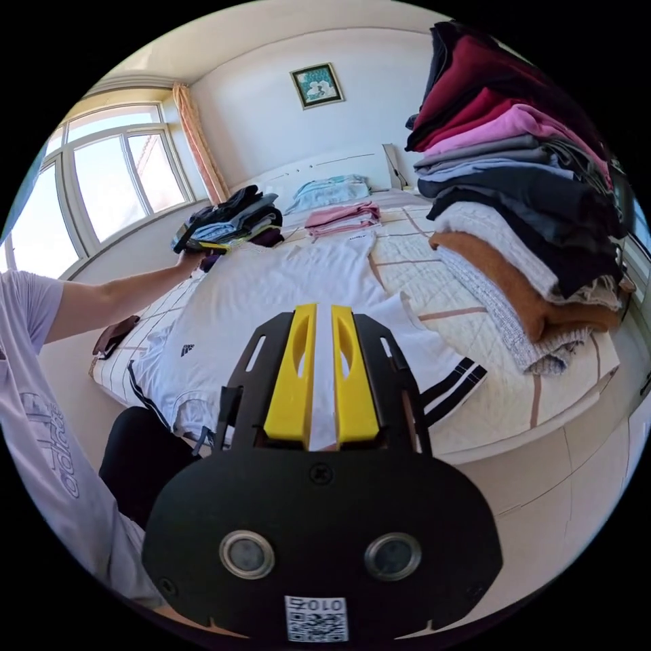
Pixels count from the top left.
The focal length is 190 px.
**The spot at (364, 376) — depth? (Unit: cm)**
About 7.8 centimetres.

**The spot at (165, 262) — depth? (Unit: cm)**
About 123.5 centimetres.

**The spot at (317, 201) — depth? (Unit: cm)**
About 152.2 centimetres.

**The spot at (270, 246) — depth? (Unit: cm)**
About 79.4 centimetres.

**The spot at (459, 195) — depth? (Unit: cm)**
About 22.0 centimetres.

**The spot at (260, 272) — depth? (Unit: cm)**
About 56.6 centimetres.

